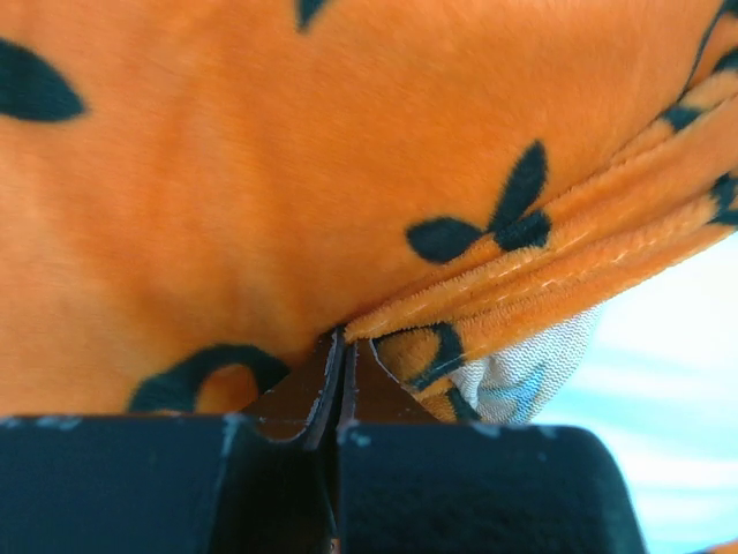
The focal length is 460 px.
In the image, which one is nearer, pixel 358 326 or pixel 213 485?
pixel 213 485

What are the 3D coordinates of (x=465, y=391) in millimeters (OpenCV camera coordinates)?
(30, 33, 136)

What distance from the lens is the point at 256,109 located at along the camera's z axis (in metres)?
0.107

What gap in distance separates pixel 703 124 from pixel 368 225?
0.094 meters

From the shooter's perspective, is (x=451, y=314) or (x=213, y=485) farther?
(x=451, y=314)

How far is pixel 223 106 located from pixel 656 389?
0.520 ft

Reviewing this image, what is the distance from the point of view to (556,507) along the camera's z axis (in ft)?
0.096

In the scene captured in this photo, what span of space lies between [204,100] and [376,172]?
4.4 centimetres

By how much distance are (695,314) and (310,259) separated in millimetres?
122

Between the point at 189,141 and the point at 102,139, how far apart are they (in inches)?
0.77

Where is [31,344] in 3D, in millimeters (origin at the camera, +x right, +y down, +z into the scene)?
(-84, 16, 113)

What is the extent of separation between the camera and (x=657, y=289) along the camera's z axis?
13.8cm

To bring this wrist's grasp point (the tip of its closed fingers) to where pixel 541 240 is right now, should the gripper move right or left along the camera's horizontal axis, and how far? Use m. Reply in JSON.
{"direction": "right", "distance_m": 0.053}

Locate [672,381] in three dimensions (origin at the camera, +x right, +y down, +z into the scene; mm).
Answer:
(103, 33, 150)

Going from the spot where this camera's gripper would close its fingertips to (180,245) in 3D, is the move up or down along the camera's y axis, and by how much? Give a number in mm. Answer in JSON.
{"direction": "up", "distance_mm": 26}

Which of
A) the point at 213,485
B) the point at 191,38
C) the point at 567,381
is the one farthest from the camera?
the point at 567,381

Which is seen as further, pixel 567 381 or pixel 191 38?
pixel 567 381

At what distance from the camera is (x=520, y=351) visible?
0.442 ft

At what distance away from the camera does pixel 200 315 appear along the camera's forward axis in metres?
0.122

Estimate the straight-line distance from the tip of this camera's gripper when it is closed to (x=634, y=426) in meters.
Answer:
0.103

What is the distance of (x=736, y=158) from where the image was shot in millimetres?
123

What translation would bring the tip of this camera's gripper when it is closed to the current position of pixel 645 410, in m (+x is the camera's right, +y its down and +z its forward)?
(0.100, 0.027, 0.004)

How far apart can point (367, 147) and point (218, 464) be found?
9.2cm

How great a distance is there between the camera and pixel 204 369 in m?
0.128

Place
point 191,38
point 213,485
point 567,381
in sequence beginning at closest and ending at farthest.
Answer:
1. point 213,485
2. point 191,38
3. point 567,381

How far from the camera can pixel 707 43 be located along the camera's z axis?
115 millimetres

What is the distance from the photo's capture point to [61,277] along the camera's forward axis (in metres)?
0.110
